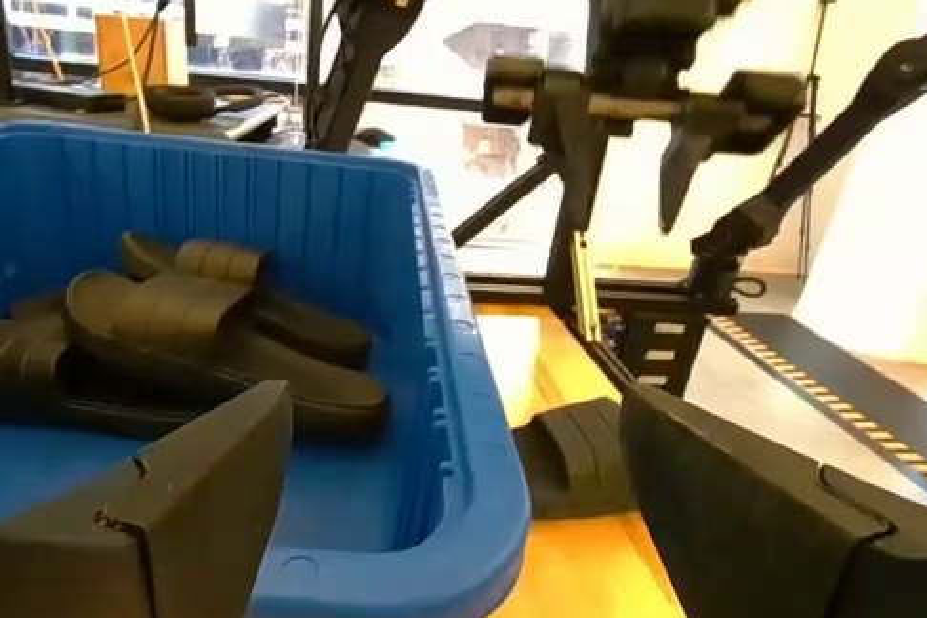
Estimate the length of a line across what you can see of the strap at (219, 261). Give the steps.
Actual size ≈ 7.9 cm
Edge pixels: (179, 253), (263, 270)
Apparent size = √((263 − 179)² + (270 − 253)²) = 86 px
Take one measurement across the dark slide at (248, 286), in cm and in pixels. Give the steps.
Actual size ≈ 24.7 cm
Edge pixels: (128, 233), (368, 340)
Apparent size = √((368 − 128)² + (340 − 233)²) = 263 px
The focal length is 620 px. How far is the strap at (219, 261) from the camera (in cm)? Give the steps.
Depth = focal length × actual size / apparent size = 620 × 7.9 / 86 = 57.0 cm
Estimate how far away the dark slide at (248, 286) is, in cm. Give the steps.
Depth = focal length × actual size / apparent size = 620 × 24.7 / 263 = 58.2 cm
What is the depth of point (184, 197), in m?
0.581
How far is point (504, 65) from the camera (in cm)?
37.7
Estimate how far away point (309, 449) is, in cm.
48.0
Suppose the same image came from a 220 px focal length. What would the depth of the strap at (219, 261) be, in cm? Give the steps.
Depth = focal length × actual size / apparent size = 220 × 7.9 / 86 = 20.2 cm
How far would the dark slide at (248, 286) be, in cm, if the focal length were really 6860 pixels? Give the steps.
Depth = focal length × actual size / apparent size = 6860 × 24.7 / 263 = 644.3 cm
